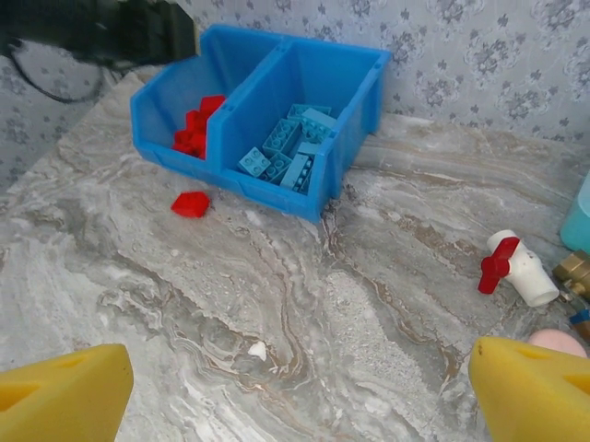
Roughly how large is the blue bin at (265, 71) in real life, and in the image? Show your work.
Real span ≈ 33.1 cm
Edge pixels: (132, 98), (363, 138)
Apparent span = √((363 − 132)² + (138 − 98)²) = 234 px
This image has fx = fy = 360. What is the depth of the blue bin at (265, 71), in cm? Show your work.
Distance = focal length × real span / apparent span = 360 × 33.1 / 234 = 50.9 cm
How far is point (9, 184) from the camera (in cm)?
65.6
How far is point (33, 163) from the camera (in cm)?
68.7
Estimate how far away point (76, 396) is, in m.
0.073
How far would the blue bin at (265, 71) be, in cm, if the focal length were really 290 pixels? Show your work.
Distance = focal length × real span / apparent span = 290 × 33.1 / 234 = 41.0 cm
